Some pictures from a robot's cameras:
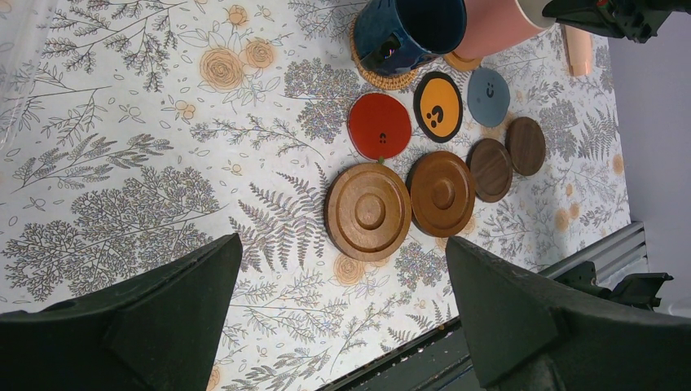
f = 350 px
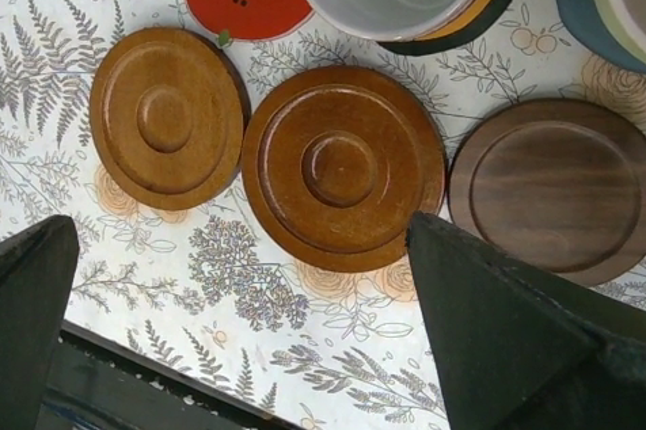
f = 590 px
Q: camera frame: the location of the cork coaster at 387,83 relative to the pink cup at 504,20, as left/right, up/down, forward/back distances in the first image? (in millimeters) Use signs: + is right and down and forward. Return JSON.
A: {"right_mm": -122, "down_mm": 56, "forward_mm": 36}
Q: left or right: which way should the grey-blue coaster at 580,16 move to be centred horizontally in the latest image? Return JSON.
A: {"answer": "left"}
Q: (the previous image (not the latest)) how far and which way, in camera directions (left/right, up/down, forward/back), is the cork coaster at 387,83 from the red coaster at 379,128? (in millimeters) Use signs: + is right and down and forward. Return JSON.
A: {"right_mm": 9, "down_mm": -53, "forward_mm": 3}
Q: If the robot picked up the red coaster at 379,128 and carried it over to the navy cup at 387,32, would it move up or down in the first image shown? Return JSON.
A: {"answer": "up"}
